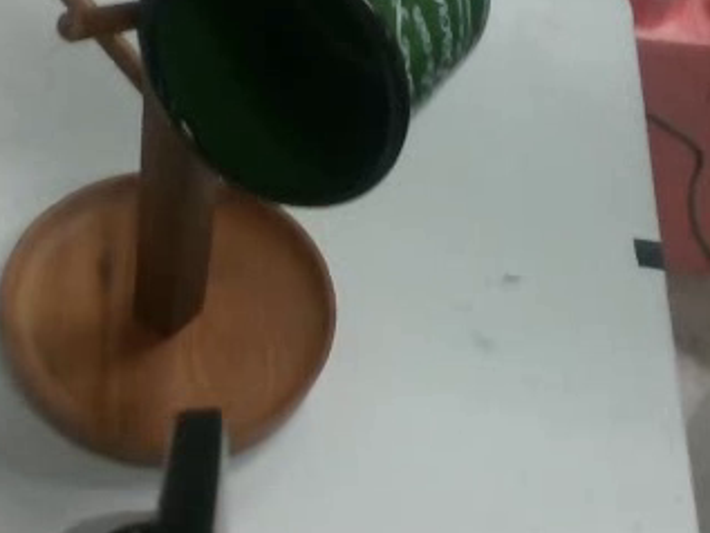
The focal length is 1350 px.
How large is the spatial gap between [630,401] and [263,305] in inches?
6.82

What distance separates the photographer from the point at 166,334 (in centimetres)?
59.2

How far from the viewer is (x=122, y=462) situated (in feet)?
1.86

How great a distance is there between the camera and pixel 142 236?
1.791ft

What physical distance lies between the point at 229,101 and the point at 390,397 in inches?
8.24

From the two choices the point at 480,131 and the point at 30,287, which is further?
the point at 480,131

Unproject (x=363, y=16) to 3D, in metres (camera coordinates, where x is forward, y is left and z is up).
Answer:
(0.368, -0.003, 0.069)

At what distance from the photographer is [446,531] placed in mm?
574

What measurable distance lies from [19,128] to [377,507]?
10.39 inches

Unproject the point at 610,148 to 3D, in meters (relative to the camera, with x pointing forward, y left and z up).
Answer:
(0.724, -0.135, 0.063)

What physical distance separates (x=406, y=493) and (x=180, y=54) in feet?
0.78

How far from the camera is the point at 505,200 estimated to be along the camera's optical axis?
69.2 centimetres

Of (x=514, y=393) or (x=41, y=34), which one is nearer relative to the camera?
(x=514, y=393)

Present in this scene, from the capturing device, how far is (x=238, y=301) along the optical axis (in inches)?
23.98

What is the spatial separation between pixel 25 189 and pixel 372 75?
25.2 cm

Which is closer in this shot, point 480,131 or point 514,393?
point 514,393

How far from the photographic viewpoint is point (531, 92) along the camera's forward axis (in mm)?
742

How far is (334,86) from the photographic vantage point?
0.46 m

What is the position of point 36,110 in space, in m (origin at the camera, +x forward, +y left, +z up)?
(0.680, 0.162, 0.079)

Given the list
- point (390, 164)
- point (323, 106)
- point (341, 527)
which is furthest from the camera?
point (341, 527)

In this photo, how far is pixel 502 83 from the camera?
0.74 m

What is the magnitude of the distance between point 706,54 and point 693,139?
0.11 m

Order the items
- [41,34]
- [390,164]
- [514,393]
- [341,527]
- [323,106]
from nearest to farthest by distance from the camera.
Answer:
[390,164] → [323,106] → [341,527] → [514,393] → [41,34]
